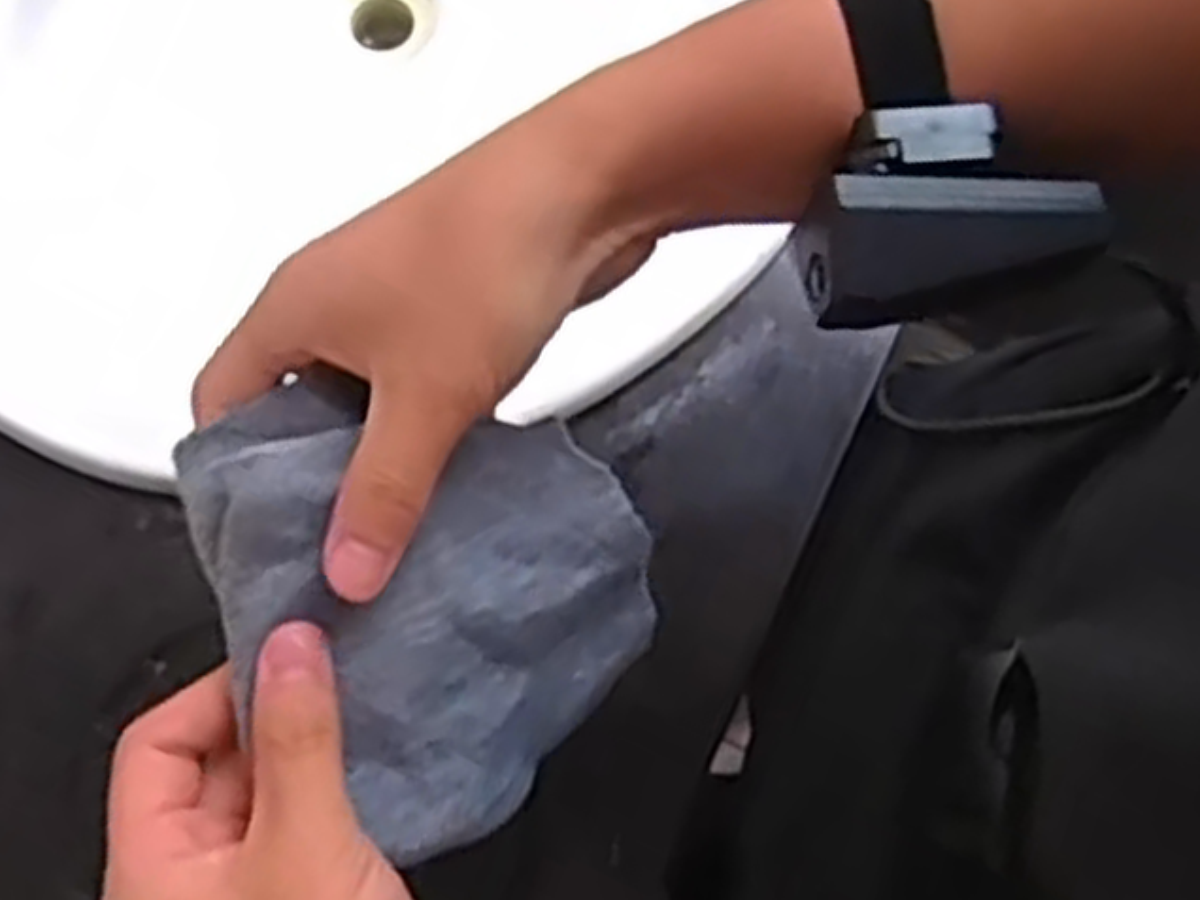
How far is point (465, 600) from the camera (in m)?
0.346
